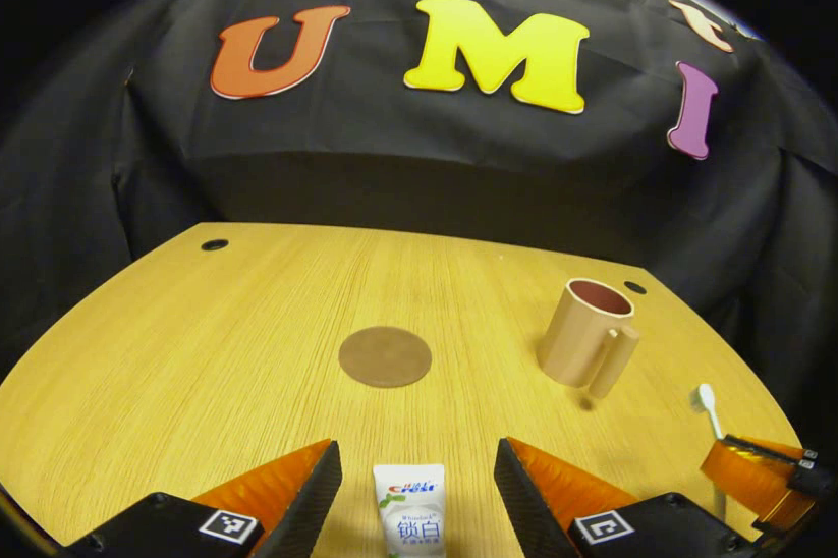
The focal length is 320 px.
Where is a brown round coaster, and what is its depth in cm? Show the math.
Position in the image: (384, 354)
Edges: (339, 357), (431, 357)
Size in pixels = 431 − 339 = 92 px
Physical size ≈ 8.8 cm
Distance = focal length × physical size ÷ size in pixels = 320 × 8.8 ÷ 92 = 30.6 cm
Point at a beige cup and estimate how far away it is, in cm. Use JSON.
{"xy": [588, 344], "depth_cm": 26.6}
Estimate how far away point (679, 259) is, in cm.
58.8
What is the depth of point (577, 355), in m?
0.277
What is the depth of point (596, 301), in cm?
29.7
